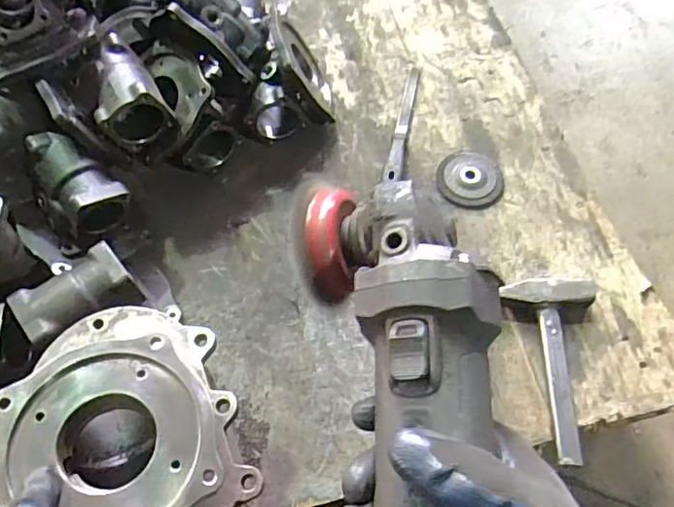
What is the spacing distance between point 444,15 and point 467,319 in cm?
89.7

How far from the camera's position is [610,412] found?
64.9cm

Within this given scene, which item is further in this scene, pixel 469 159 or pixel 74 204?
pixel 469 159

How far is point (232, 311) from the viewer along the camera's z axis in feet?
2.42

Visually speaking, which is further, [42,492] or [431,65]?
[431,65]

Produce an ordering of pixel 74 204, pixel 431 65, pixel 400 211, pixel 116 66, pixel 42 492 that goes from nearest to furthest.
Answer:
pixel 400 211, pixel 42 492, pixel 74 204, pixel 116 66, pixel 431 65

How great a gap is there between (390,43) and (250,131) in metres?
0.33

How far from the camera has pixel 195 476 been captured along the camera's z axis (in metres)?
0.42

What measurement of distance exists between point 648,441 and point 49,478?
775mm

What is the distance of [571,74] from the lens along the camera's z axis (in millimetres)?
1165

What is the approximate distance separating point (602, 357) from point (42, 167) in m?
0.73

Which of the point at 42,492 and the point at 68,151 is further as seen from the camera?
the point at 68,151

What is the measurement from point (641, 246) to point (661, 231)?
1.97 inches

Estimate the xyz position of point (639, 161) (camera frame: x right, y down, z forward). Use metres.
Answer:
(0.572, -0.175, 1.055)

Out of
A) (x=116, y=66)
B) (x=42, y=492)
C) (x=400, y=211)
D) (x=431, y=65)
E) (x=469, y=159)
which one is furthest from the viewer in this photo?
(x=431, y=65)

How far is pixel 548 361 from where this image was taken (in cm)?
67.3

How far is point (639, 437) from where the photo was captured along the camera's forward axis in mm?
802

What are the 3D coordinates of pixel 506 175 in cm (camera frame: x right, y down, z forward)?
(25.6, -11.8, 84.4)

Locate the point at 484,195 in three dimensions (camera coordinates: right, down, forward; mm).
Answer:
(216, -85, 814)

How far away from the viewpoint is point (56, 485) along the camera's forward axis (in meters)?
0.40

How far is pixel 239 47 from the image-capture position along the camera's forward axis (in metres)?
0.79

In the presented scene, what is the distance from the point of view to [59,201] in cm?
67.7

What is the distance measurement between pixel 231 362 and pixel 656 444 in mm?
615
